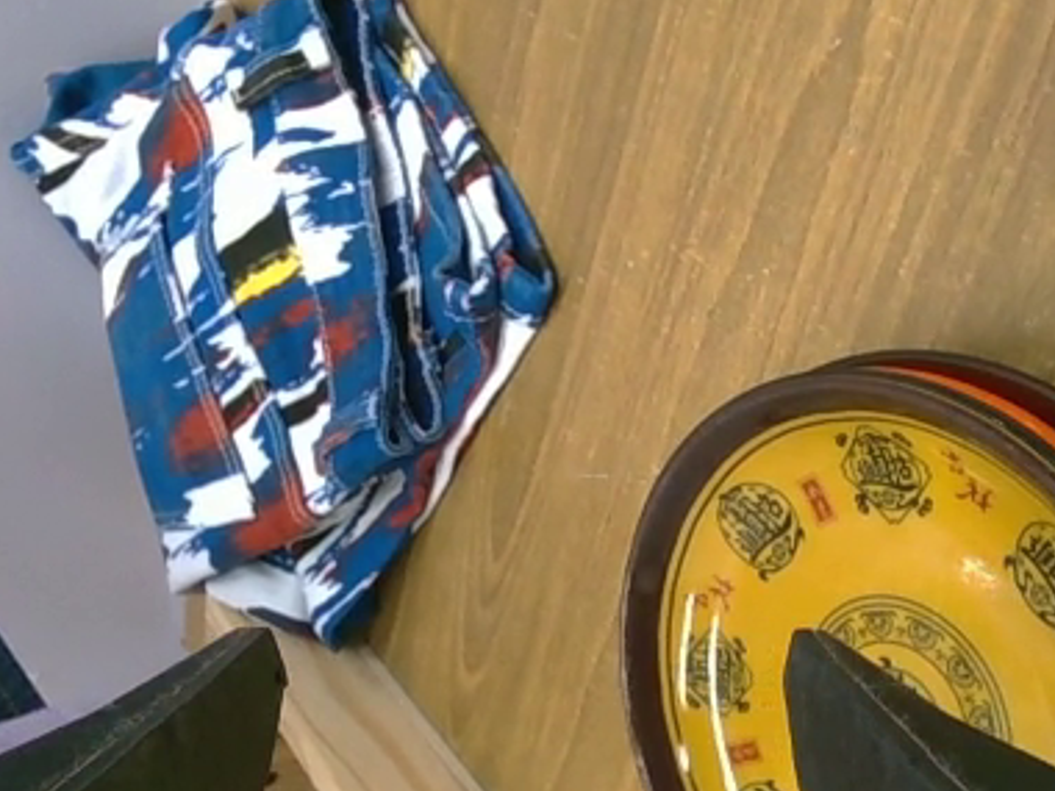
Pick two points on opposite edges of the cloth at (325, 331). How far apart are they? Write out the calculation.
True size ~ 25.1 cm
Opposite edges: (207, 7), (403, 544)
Size in the image = sqrt((403 - 207)**2 + (544 - 7)**2) = 572 px
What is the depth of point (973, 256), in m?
0.230
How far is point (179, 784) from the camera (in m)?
0.113
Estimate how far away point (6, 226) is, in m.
0.552
